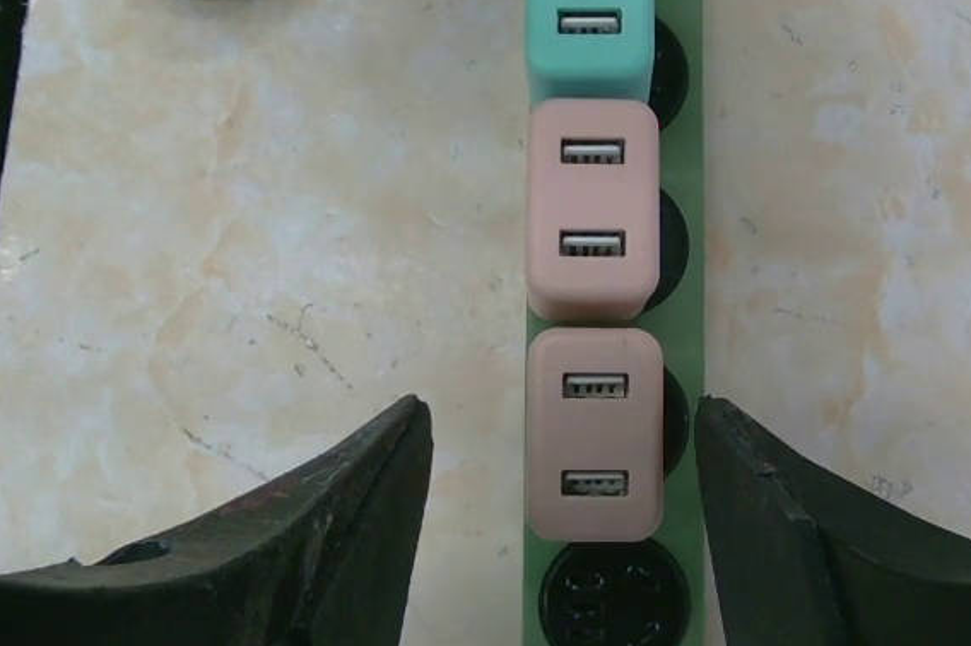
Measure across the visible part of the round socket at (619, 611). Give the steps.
True size ≈ 3.5 cm
Opposite edges: (541, 617), (689, 607)
Apparent size = √((689 − 541)² + (617 − 607)²) = 148 px
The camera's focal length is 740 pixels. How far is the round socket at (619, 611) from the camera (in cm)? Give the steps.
Distance = focal length × true size ÷ apparent size = 740 × 3.5 ÷ 148 = 17.5 cm
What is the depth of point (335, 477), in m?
0.099
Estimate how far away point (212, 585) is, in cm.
6.1
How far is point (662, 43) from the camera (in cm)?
18.9
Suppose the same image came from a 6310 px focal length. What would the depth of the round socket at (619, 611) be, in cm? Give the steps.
Distance = focal length × true size ÷ apparent size = 6310 × 3.5 ÷ 148 = 149.2 cm
